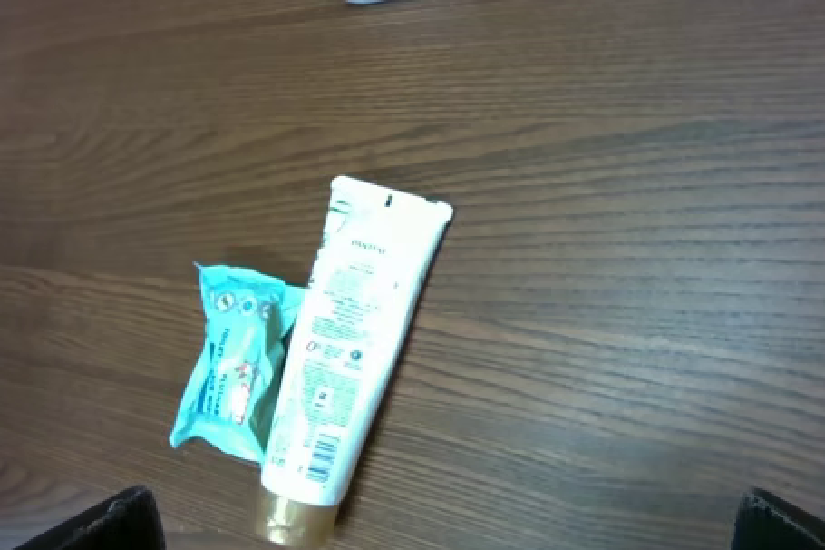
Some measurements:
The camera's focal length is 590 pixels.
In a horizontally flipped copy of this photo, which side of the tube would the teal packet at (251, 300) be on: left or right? right
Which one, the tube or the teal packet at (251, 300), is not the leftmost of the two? the tube
